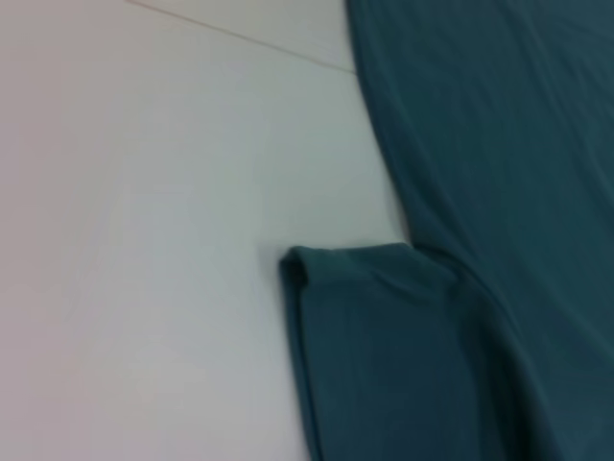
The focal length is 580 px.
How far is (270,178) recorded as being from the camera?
0.263 meters

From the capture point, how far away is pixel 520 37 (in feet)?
1.499

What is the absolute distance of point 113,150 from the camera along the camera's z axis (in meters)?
0.236

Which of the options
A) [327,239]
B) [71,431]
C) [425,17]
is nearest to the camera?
[71,431]

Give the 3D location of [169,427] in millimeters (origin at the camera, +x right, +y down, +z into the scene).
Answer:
(-41, 60, 183)

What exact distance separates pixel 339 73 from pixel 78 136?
159 mm

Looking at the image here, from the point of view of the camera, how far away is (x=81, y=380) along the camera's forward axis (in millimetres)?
180

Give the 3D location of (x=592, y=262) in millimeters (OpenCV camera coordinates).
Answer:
(159, 15, 322)

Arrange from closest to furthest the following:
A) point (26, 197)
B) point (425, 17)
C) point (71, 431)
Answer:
point (71, 431)
point (26, 197)
point (425, 17)

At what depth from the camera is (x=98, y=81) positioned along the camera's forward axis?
25.4cm

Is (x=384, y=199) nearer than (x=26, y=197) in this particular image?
No

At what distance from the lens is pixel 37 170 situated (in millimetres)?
216

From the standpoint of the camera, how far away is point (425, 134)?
1.082 ft

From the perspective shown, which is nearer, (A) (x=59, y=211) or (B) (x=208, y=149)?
(A) (x=59, y=211)

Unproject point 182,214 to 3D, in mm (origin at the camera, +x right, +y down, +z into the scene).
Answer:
(-46, -8, 231)

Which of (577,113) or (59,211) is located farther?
(577,113)

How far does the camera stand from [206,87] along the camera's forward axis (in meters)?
0.280

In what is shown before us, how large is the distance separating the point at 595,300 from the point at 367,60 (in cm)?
18.3

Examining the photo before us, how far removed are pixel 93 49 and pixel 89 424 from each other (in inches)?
6.60

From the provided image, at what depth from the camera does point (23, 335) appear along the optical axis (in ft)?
0.592

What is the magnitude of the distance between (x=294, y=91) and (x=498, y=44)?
0.683ft

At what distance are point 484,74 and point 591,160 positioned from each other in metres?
0.091

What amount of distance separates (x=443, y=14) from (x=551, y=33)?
122 millimetres
